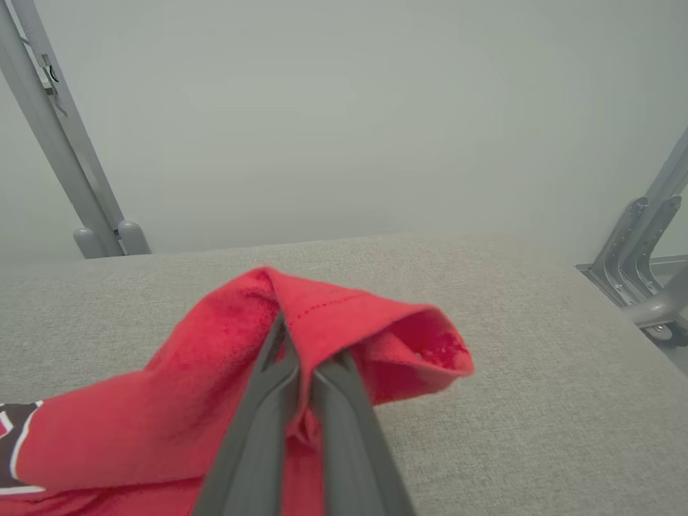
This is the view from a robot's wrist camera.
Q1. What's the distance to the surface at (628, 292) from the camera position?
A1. 77.2cm

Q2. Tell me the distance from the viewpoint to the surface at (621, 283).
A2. 78.6cm

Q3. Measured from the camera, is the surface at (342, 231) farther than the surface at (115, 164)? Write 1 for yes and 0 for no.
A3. 1

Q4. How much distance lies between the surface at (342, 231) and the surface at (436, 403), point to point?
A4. 48.0cm

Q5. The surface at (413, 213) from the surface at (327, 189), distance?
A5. 16.6cm

